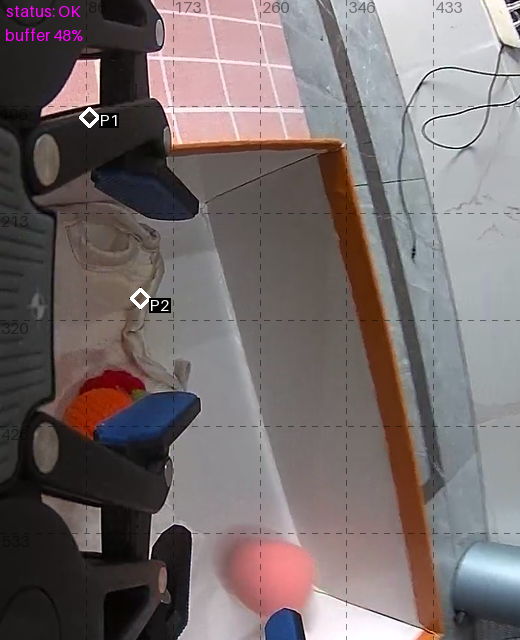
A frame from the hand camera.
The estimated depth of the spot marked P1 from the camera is 71 mm.
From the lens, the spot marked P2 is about 233 mm away.
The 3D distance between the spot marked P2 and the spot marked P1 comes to 166 mm.
